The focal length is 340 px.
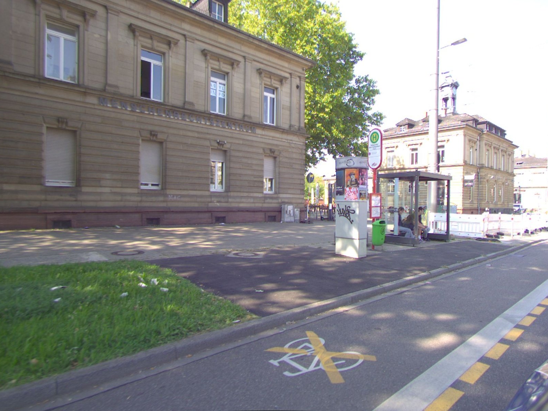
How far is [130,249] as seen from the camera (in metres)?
8.84

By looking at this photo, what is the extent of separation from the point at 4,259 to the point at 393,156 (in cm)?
4600

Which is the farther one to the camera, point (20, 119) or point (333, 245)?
point (20, 119)

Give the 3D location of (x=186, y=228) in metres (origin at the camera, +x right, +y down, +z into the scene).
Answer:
(-3.61, 0.91, 13.96)

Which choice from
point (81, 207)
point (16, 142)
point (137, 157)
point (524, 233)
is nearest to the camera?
point (16, 142)

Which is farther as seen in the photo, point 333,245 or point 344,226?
point 333,245

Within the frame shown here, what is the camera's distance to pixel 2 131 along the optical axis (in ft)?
37.9

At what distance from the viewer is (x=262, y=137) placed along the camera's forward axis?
1899cm

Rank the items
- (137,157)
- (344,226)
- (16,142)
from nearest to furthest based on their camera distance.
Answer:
(344,226)
(16,142)
(137,157)

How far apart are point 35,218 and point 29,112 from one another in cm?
363

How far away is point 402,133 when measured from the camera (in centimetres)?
4630

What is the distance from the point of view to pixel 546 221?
852 inches

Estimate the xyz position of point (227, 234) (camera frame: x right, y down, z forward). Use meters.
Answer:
(-1.72, 1.03, 12.54)

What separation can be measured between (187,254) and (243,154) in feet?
34.1

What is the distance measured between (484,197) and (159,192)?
41775mm

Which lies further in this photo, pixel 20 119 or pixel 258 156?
pixel 258 156

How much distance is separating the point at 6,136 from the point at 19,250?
19.1 feet

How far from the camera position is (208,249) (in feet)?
30.7

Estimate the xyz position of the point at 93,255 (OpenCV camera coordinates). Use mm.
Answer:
(-4201, 1119, 7897)

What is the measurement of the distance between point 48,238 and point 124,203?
4.33 meters

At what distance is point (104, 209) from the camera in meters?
13.6

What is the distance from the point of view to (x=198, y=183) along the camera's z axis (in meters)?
16.4

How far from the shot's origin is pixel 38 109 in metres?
12.2
